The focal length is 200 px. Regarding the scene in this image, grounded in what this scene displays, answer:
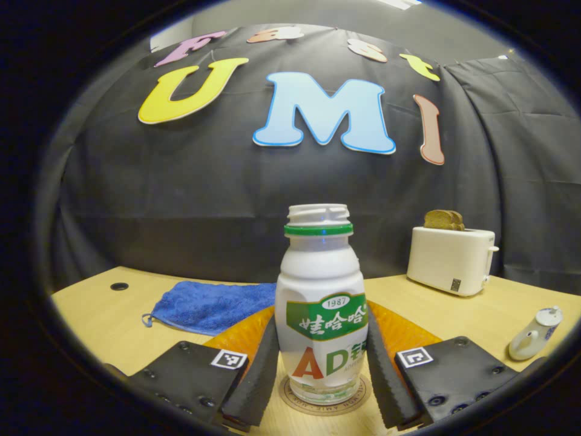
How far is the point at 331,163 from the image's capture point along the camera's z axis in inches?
17.17

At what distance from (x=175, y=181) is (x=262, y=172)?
0.232 meters

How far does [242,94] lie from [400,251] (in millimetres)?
675

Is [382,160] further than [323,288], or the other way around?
[382,160]

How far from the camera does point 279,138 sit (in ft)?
1.402

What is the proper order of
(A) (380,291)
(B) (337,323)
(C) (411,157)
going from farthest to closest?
(C) (411,157) → (A) (380,291) → (B) (337,323)

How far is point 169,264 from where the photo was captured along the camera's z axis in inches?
17.37

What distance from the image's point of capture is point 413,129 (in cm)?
45.7

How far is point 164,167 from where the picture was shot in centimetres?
42.1

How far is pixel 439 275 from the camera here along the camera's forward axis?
1.113ft

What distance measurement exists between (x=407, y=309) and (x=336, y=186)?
1.143 feet

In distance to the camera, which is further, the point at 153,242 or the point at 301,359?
the point at 153,242

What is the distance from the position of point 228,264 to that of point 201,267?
79 millimetres

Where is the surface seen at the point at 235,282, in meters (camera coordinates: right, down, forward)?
(-0.145, 0.182, 0.453)

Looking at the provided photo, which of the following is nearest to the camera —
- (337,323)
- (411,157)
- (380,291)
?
(337,323)

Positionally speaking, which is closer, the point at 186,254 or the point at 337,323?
the point at 337,323

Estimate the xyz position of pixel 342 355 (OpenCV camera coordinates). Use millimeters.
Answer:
(26, 89, 82)

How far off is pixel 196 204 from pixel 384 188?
0.468 meters

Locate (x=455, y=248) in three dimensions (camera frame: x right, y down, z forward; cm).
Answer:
(35.5, 7.5, 30.3)

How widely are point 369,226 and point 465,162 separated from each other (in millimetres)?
536

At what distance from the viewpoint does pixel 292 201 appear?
0.435 metres

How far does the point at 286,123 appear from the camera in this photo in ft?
1.403

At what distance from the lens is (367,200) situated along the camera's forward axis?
0.450 meters
